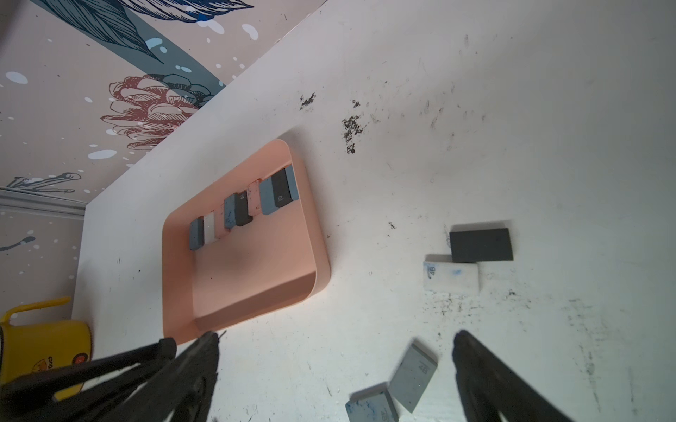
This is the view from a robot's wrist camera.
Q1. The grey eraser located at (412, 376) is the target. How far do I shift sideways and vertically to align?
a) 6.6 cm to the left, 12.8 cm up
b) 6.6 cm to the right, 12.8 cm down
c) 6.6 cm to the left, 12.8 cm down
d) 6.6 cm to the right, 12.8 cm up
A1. b) 6.6 cm to the right, 12.8 cm down

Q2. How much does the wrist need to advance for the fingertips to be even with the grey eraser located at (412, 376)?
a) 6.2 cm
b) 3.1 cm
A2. a) 6.2 cm

